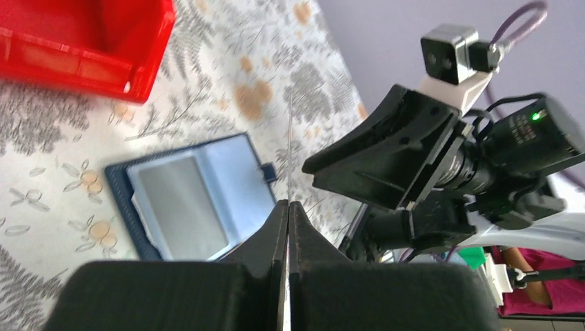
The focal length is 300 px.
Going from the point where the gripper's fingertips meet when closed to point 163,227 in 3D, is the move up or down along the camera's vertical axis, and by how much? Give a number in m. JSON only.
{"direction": "down", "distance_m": 0.027}

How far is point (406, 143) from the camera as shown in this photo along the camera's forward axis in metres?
0.234

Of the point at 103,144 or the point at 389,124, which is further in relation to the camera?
the point at 389,124

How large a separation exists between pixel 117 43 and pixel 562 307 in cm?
178.2

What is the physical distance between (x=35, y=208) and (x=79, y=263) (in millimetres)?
41

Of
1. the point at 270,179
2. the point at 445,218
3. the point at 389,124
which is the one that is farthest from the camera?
the point at 445,218

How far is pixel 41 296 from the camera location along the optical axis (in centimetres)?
16.6

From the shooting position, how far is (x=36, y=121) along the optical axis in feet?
0.610

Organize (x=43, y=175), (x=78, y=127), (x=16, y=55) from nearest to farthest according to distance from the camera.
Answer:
(x=16, y=55)
(x=43, y=175)
(x=78, y=127)

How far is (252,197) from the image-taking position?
30.3cm

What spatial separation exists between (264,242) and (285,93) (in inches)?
14.22

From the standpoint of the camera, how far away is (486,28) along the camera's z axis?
1.869 feet

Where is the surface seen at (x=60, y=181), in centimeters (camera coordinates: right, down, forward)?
(-14.9, 0.8, 18.7)

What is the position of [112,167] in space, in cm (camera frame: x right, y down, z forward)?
(-13.0, -0.1, 21.1)

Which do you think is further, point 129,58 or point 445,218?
point 445,218

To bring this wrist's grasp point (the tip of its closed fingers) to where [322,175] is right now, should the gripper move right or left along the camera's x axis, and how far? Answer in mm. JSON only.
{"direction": "right", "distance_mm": 25}

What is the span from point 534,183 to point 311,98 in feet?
1.034

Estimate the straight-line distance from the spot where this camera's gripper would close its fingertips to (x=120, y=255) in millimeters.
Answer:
136

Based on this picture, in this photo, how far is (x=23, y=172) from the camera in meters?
0.174

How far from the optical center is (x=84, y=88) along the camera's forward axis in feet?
0.611

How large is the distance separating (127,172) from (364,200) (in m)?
0.190

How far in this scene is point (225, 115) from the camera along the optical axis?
0.321m

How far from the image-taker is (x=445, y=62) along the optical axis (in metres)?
0.235

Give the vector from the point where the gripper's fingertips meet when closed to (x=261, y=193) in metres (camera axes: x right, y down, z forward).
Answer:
(-0.033, 0.007, 0.165)

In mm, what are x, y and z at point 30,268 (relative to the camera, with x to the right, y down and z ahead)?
(-149, 56, 165)

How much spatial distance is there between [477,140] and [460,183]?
45mm

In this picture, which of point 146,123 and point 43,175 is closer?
point 43,175
